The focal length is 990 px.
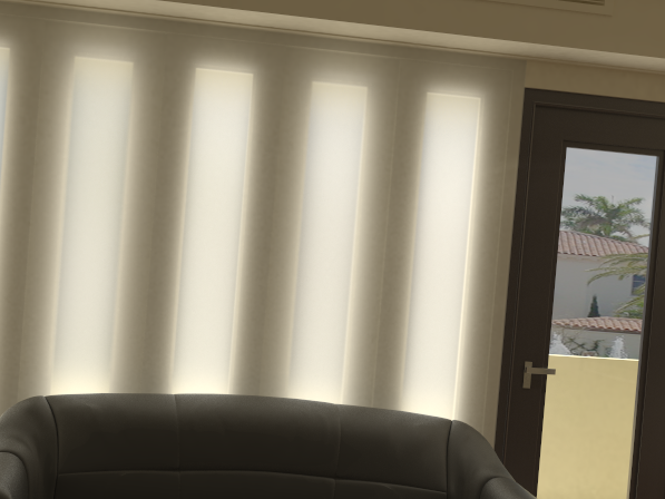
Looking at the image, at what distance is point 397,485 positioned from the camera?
4277 millimetres

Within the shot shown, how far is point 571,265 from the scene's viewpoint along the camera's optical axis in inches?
197

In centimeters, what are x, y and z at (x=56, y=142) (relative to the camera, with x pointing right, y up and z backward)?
(-124, 49, -439)

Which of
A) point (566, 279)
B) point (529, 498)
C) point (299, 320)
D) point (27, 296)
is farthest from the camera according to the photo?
point (566, 279)

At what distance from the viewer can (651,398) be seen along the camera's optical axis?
16.6ft

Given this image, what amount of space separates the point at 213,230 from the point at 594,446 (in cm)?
220

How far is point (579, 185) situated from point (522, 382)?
1.01 meters

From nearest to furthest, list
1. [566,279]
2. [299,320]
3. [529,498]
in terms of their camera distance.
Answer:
1. [529,498]
2. [299,320]
3. [566,279]

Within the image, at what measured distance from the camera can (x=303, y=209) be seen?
15.2ft

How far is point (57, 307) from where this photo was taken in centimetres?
438

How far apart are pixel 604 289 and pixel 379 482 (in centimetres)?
161

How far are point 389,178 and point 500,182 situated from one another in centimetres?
55

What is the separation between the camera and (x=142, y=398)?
4192 mm

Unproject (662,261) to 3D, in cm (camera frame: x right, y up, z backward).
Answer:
(163, -6, -509)

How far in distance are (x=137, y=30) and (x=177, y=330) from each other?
1.38m

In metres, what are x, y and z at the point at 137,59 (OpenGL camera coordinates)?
(-0.89, 0.86, -4.48)

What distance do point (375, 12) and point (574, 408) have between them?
2.17 meters

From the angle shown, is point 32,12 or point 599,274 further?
point 599,274

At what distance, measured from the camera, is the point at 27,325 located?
4.35 metres

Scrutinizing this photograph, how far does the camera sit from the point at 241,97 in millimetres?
4583

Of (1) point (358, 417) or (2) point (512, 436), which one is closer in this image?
(1) point (358, 417)

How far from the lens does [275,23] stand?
4509mm

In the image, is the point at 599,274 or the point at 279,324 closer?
the point at 279,324
